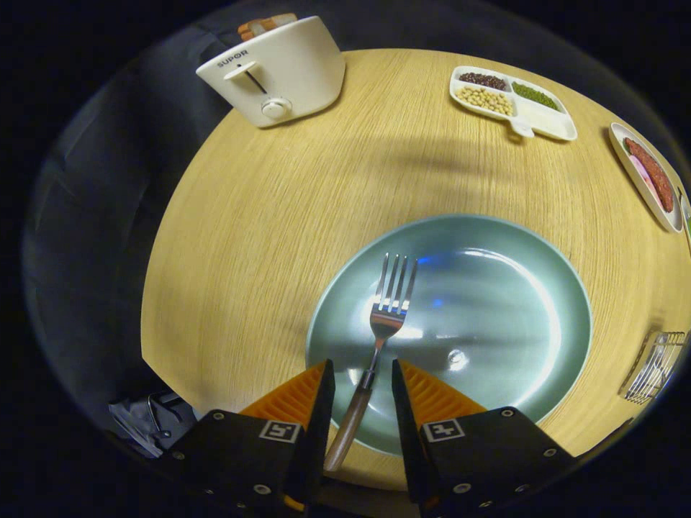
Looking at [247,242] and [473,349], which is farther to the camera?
[247,242]

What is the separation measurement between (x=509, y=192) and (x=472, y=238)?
7.5 cm

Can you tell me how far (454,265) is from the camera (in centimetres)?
15.4

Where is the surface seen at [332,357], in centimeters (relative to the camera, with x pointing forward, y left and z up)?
(15.7, 1.0, -8.1)

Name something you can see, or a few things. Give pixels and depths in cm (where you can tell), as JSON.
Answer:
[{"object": "plate", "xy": [509, 316], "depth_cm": 13.4}, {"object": "fork", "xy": [389, 319], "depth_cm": 15.8}, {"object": "table", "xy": [271, 216], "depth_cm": 22.5}, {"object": "wire cutlery holder", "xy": [654, 365]}]

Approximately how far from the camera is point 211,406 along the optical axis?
8.01 inches

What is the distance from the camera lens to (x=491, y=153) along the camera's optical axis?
0.565 feet

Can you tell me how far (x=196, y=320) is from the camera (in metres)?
0.233

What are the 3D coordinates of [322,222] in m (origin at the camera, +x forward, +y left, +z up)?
(0.205, 0.020, 0.037)

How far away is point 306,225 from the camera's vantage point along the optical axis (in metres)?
0.210

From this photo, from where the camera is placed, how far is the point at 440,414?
72 mm

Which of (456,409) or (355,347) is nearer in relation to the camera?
(456,409)

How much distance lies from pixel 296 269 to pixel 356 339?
0.087 m

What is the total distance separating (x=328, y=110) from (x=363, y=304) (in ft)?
0.886

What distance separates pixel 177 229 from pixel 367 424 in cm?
35.9

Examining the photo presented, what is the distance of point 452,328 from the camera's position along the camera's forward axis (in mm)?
148

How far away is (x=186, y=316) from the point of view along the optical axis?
9.46 inches

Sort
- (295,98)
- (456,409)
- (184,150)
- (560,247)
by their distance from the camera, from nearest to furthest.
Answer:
(456,409) < (560,247) < (295,98) < (184,150)
